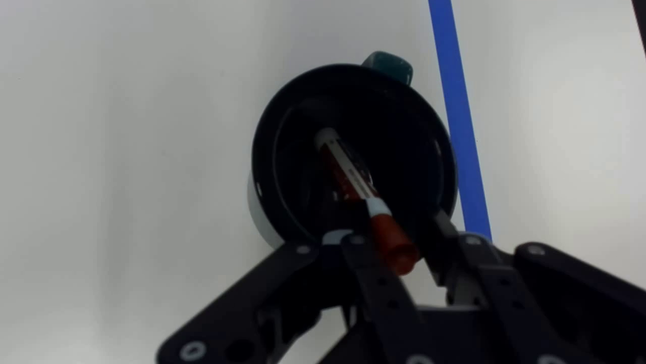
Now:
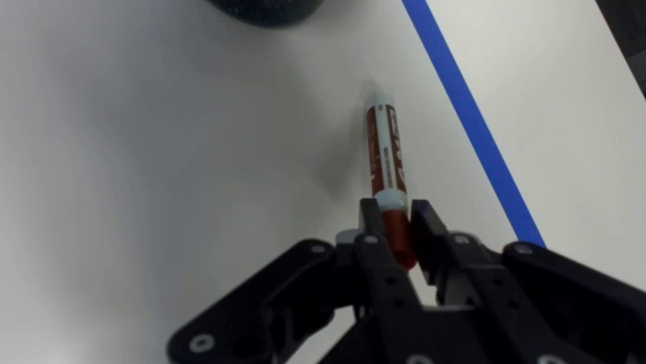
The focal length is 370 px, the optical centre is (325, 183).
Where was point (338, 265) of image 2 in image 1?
on the gripper
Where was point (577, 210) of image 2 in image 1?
out of view
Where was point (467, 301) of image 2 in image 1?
on the gripper
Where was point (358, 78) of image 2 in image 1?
hidden
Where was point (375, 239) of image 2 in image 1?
on the gripper
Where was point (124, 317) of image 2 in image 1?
out of view
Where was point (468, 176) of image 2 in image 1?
out of view
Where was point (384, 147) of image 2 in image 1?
moved
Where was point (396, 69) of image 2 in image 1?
hidden
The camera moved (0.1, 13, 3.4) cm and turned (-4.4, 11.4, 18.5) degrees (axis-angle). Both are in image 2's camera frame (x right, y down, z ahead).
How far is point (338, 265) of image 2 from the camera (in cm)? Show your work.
In image 1: it moves with the camera, so can't triangulate
Depth by eye ≈ 12.1 cm
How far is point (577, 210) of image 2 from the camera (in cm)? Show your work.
In image 1: out of view, so can't triangulate
Depth by eye ≈ 30.3 cm
